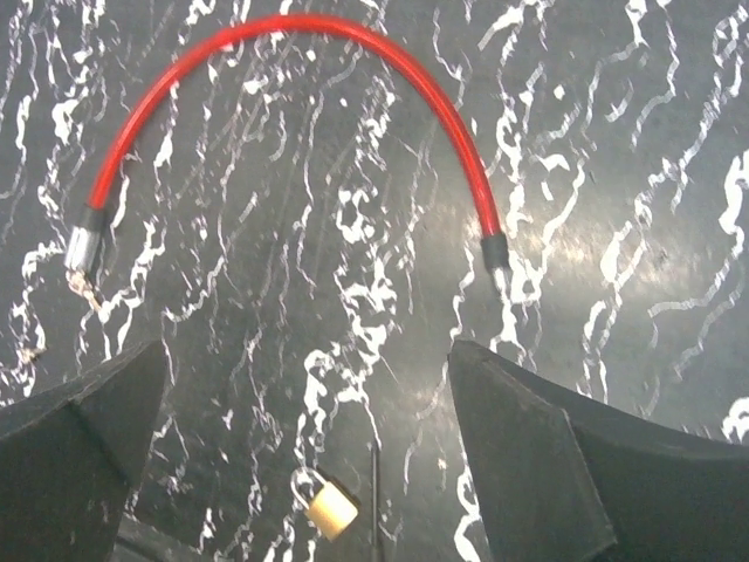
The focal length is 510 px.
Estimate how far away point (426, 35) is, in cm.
37.7
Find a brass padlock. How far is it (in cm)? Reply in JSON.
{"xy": [332, 512], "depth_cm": 40.2}
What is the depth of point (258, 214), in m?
0.428
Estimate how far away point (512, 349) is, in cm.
36.5
